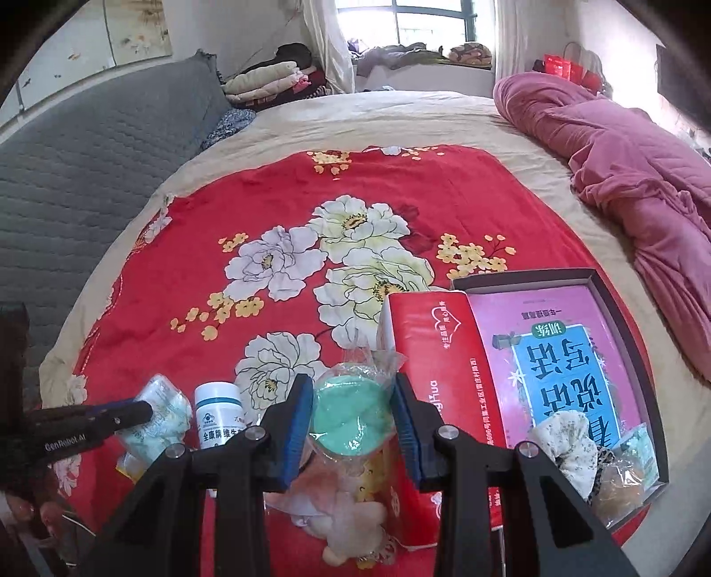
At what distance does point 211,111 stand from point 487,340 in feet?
5.417

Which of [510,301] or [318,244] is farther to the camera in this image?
[318,244]

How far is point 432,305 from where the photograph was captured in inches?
7.67

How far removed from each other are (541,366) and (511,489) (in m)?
0.223

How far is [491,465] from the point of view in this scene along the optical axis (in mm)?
64

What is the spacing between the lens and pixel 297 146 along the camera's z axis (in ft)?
2.249

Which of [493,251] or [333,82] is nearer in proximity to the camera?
[493,251]

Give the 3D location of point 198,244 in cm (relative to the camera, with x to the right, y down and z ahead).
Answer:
(-28.5, -12.2, 43.6)

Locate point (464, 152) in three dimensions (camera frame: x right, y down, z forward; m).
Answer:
(0.258, -0.366, 0.518)

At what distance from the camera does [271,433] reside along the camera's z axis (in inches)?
3.16

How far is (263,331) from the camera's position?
298 millimetres

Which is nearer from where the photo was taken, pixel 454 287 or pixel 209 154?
pixel 454 287

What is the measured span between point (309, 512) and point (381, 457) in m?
0.077

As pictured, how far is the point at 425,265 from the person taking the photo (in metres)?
0.335

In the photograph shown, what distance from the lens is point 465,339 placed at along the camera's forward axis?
0.583 feet

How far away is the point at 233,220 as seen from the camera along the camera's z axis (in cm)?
46.2

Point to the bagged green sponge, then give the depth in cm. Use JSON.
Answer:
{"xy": [351, 417], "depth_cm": 11.3}

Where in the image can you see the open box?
[628,353]

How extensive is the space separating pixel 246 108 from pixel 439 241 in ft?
5.745
